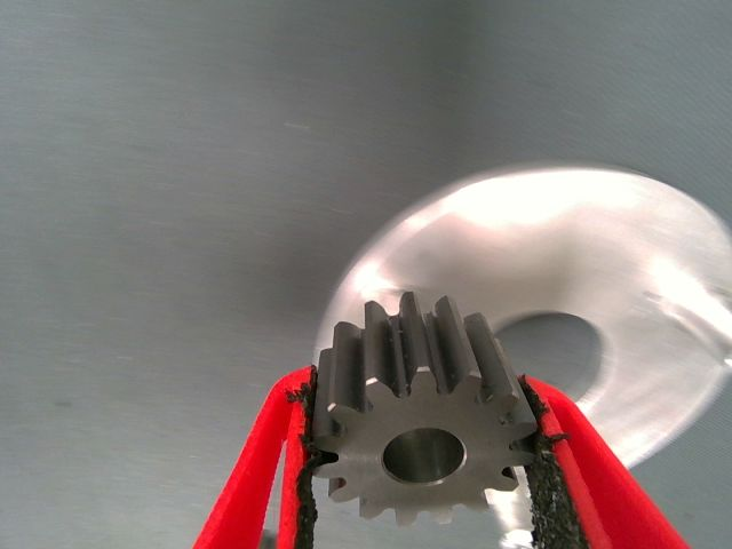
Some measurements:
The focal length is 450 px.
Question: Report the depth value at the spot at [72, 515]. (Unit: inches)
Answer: approx. 7 inches

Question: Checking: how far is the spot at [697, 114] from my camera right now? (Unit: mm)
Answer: approx. 118 millimeters

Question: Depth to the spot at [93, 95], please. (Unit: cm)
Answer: approx. 10 centimeters

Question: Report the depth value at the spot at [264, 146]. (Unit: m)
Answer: approx. 0.11 meters

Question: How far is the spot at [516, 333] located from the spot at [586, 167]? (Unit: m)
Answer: approx. 0.06 meters

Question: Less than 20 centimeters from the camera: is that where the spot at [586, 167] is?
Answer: yes

